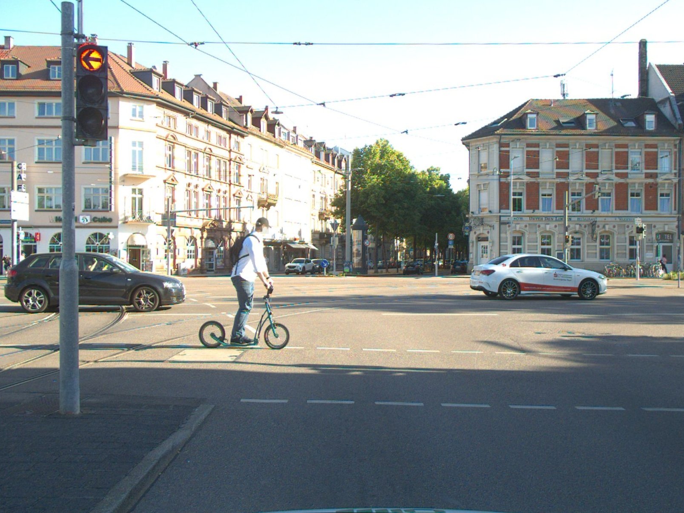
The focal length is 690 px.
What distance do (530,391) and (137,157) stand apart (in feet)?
180

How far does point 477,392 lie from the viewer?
7698mm

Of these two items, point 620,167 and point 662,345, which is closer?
point 662,345

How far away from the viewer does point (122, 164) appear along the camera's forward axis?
2259 inches

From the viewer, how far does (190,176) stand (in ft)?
215

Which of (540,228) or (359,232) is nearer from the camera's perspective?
(540,228)

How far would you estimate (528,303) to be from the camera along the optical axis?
2046 centimetres

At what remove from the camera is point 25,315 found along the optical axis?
52.2 feet

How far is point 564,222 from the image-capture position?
52.6 m

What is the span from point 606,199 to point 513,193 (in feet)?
25.8

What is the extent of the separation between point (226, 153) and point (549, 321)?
6114 cm

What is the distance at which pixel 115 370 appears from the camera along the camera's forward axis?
27.0 feet

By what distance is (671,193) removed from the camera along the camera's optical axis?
57754 mm

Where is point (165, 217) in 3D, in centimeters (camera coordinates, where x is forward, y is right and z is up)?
(5870, -1497, 314)

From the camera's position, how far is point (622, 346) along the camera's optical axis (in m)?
11.6

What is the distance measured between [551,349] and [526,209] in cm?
4832

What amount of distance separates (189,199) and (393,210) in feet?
68.8

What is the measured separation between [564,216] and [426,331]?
4256cm

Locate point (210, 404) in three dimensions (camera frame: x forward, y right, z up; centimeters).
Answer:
(687, -130, -139)

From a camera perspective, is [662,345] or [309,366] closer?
[309,366]

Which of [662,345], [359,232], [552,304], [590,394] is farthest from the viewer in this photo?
[359,232]

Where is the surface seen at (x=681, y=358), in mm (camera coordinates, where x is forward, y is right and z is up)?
(10408, 5153, -1471)

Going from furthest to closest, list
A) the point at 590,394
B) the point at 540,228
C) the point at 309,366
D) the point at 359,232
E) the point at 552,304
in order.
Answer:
the point at 359,232, the point at 540,228, the point at 552,304, the point at 309,366, the point at 590,394
